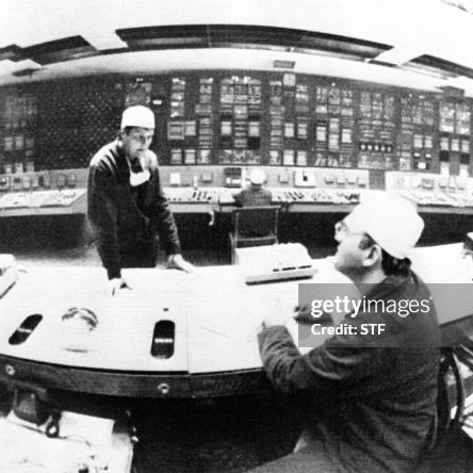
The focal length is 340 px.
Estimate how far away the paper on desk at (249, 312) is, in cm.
113.6
